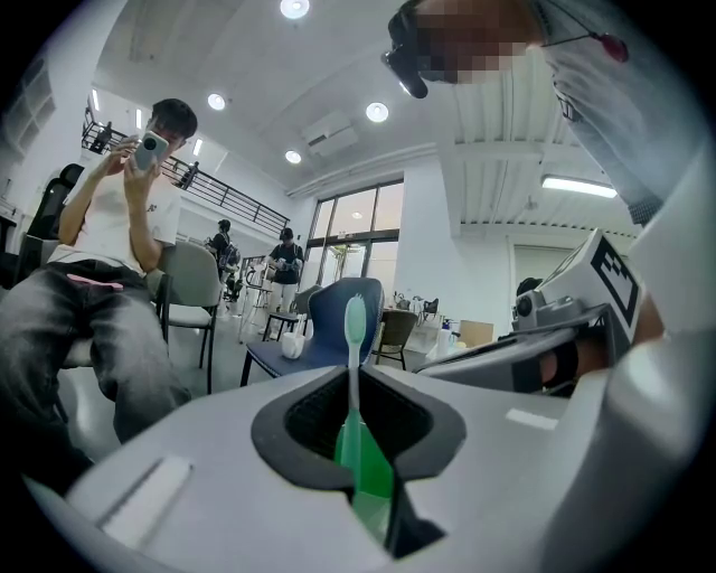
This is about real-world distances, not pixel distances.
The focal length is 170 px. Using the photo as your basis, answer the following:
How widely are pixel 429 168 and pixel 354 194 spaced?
250.9 cm

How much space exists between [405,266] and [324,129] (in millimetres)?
4154

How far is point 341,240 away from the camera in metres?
5.052

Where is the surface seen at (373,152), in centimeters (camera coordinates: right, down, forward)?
(59.0, -385.3, 425.2)

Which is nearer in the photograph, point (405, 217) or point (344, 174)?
point (405, 217)

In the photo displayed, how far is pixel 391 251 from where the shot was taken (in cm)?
416.0

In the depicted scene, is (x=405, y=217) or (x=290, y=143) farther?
(x=290, y=143)

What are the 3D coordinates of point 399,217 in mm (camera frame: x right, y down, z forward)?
(1227, -1710, 4179)

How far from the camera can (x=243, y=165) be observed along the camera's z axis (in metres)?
4.409

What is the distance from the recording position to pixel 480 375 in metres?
0.073

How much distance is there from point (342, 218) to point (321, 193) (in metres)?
1.323

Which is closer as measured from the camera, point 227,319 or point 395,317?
point 395,317

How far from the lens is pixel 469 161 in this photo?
1.602 m

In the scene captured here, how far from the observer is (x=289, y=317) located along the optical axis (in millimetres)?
1699

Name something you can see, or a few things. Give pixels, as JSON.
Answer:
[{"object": "toothbrush", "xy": [356, 335]}, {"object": "seated person", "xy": [105, 259]}]

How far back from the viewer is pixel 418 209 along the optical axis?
11.742 feet

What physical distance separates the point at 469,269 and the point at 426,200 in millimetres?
1832

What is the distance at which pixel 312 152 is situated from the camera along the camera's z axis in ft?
14.696
